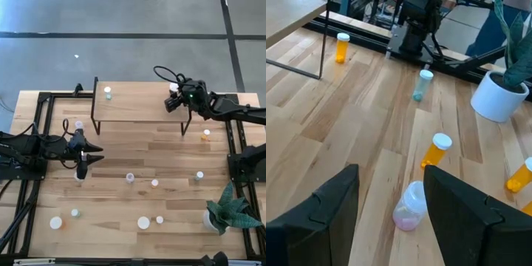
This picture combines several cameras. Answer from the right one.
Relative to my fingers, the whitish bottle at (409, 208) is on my right.
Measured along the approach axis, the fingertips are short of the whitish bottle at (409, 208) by 12 cm.
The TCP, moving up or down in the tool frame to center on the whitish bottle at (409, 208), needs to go 11 cm down.
